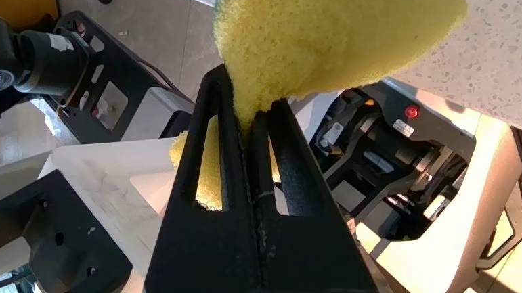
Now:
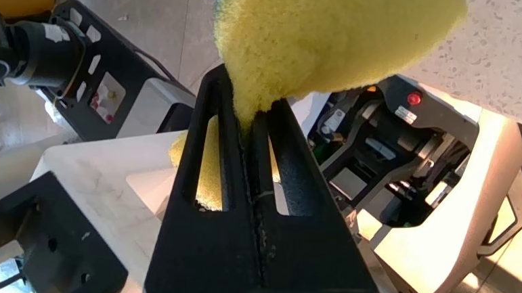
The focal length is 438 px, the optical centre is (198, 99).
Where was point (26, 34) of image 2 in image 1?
[31, 43]
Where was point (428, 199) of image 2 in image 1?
[427, 213]
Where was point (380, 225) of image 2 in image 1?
[378, 239]
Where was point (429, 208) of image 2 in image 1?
[427, 221]
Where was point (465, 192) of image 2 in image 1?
[463, 204]
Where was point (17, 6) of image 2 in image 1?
[19, 20]
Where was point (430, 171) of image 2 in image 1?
[428, 184]
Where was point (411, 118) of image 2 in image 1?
[408, 131]
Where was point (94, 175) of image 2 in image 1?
[99, 175]
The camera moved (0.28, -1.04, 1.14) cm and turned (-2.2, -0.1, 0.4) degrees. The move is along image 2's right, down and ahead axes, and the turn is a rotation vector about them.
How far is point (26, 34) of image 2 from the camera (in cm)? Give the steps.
Match in image 1: (31, 43)
Lens distortion: small
With the camera's turn undone = (31, 43) rotated by (2.2, 0.1, -0.4) degrees = (30, 27)
Shift in y = 27 - 34 = -7 px, too small to triangulate
Depth by eye ≈ 55.6 cm
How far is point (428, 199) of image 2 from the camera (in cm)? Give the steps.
Match in image 1: (427, 213)
Lens distortion: small
With the camera's turn undone = (427, 213) rotated by (2.2, 0.1, -0.4) degrees = (427, 194)
Shift in y = 194 - 199 = -5 px, too small to triangulate
Depth by eye ≈ 102.9 cm
